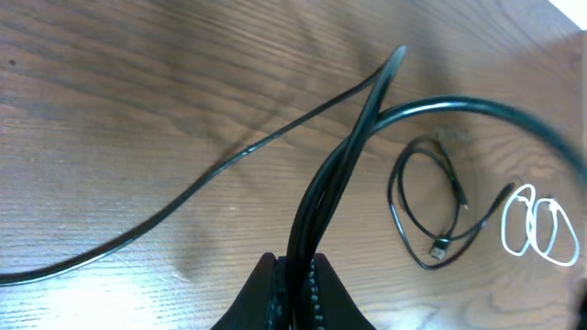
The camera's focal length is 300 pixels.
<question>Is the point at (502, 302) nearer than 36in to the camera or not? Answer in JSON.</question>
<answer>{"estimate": true}</answer>
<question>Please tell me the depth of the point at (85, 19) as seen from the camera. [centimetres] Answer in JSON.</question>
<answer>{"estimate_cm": 18.5}</answer>
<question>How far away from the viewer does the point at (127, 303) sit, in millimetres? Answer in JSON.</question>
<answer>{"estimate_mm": 194}</answer>
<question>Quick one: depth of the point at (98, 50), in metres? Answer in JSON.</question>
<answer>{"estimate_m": 0.188}</answer>
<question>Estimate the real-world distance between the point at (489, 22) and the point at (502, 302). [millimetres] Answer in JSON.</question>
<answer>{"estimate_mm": 435}</answer>
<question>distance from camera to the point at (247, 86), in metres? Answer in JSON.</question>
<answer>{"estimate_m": 0.242}</answer>
